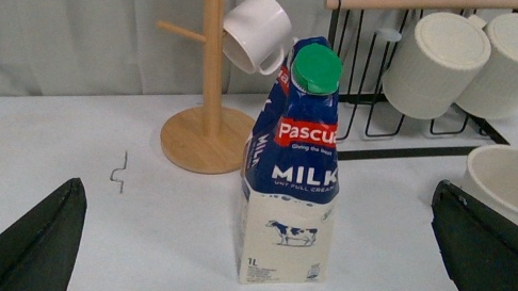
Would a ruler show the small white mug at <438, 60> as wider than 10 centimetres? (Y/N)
N
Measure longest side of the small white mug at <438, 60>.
12 centimetres
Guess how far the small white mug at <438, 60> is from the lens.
41 centimetres
